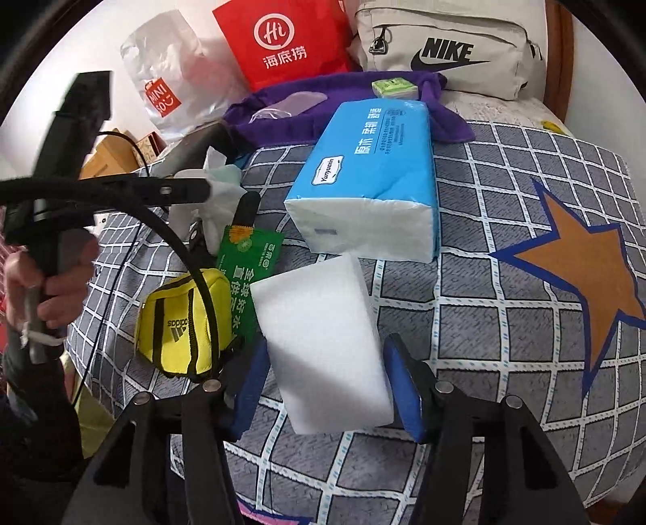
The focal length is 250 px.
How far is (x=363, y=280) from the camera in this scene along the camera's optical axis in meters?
0.107

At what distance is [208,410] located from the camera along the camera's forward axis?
0.061 meters

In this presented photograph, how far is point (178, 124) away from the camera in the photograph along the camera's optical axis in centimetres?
42.4

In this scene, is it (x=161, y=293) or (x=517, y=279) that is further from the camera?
(x=161, y=293)

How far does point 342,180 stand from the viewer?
135 mm

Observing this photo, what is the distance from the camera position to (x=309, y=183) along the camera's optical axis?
0.142 m

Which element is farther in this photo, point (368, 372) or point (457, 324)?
point (457, 324)

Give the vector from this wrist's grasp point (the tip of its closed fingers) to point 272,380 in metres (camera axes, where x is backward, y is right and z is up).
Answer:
(-0.015, -0.037, -0.030)

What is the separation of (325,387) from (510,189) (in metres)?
0.222

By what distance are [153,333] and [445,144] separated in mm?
327

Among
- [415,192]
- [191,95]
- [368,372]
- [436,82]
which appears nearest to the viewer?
[368,372]

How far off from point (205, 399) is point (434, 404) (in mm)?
73

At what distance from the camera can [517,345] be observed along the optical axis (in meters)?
0.105

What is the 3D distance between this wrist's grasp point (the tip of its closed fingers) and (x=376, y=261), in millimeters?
68

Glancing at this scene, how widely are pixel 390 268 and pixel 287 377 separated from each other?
0.316ft

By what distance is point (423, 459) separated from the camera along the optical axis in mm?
93

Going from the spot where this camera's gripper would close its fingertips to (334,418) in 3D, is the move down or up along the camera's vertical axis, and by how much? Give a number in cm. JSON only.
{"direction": "down", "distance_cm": 3.0}

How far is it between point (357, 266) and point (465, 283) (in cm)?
7.9

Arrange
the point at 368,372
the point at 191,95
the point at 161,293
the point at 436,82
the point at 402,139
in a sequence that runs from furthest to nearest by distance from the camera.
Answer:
the point at 191,95
the point at 436,82
the point at 161,293
the point at 402,139
the point at 368,372

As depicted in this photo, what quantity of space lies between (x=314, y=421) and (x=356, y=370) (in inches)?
1.34

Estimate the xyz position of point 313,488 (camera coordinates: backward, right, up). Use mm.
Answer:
(-98, -8, -116)

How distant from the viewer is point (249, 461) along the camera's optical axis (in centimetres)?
11.3

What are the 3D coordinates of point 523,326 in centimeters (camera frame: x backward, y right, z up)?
(-10.9, 11.3, -3.0)

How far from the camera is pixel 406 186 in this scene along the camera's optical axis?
0.403ft

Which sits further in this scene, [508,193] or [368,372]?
[508,193]

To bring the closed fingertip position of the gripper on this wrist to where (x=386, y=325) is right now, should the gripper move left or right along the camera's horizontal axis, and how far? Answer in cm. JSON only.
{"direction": "right", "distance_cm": 3.4}

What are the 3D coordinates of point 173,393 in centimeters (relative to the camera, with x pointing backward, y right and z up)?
(-15.1, -12.2, -9.3)
